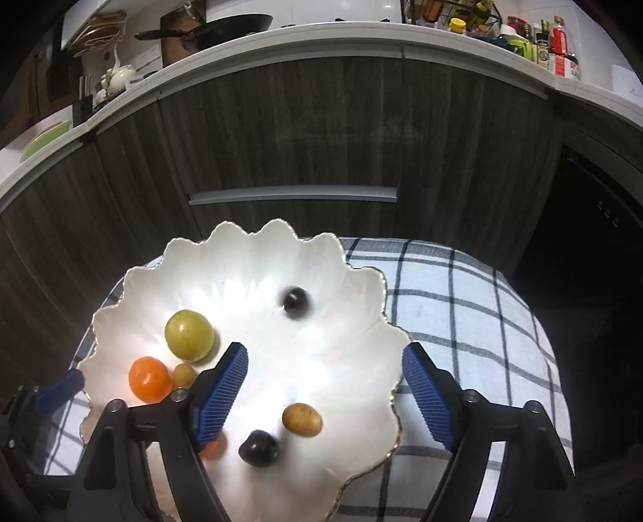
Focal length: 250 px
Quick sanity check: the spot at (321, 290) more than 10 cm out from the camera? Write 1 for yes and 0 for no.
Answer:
1
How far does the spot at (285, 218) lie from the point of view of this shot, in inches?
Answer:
25.1
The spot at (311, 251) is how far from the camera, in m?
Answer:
0.235
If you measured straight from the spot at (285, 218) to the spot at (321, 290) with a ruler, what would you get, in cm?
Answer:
45.3
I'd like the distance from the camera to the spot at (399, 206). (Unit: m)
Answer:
0.566
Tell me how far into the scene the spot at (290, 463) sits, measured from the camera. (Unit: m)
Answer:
0.139
